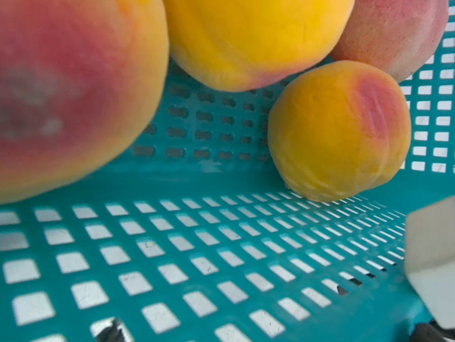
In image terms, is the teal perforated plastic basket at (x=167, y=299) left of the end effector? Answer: yes
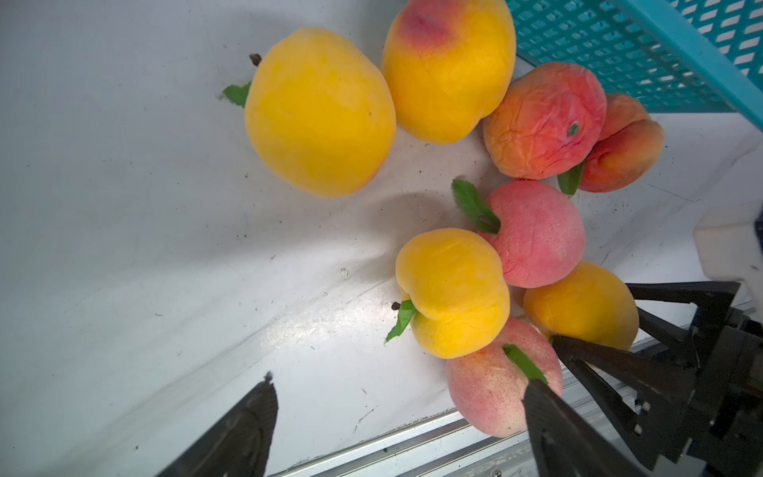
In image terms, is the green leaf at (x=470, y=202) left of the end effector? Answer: no
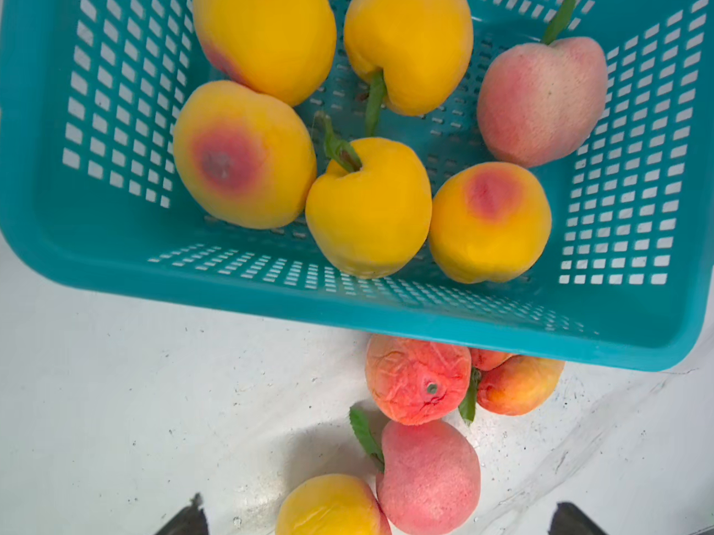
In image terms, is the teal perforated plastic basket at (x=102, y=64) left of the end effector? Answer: yes
